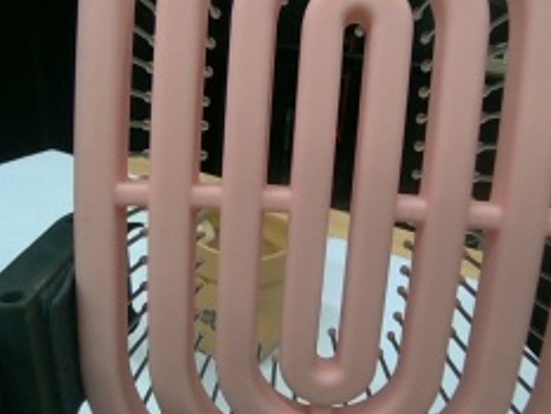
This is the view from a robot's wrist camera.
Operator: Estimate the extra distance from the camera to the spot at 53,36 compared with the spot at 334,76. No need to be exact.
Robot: 132 cm.
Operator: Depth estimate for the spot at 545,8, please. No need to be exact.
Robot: 7 cm.
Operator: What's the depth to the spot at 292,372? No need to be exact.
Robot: 7 cm.
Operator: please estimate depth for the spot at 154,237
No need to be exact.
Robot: 7 cm.
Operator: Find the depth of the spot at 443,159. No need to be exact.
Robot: 7 cm.
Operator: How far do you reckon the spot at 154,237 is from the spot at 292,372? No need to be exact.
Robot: 3 cm.
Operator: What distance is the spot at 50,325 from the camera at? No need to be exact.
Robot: 7 cm.
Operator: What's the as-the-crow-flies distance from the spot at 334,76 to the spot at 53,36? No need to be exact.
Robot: 152 cm.
